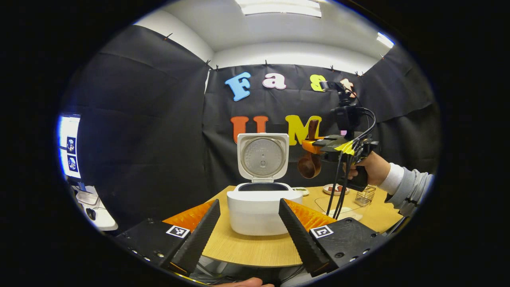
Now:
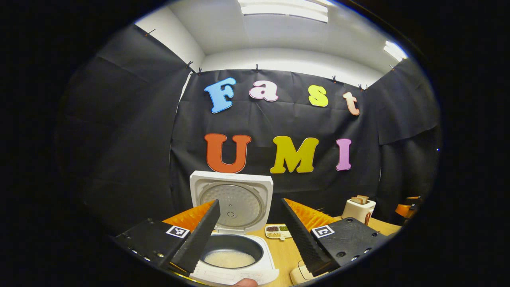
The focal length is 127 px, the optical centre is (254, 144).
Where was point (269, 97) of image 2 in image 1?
[279, 86]
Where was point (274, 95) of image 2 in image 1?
[283, 84]
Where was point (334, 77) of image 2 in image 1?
[332, 66]
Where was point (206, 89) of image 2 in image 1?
[226, 82]
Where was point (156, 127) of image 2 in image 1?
[189, 115]
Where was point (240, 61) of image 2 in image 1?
[248, 56]
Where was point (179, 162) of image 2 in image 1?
[210, 141]
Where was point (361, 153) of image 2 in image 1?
[360, 128]
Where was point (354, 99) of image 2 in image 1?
[351, 84]
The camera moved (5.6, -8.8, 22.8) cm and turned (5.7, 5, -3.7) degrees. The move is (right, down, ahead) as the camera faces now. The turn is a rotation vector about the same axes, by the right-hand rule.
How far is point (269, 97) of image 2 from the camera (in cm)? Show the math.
Match in image 1: (279, 86)
Lens distortion: too large to triangulate
Estimated depth ≈ 85.5 cm
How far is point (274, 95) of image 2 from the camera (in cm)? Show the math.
Match in image 1: (283, 84)
Lens distortion: too large to triangulate
Estimated depth ≈ 85.8 cm
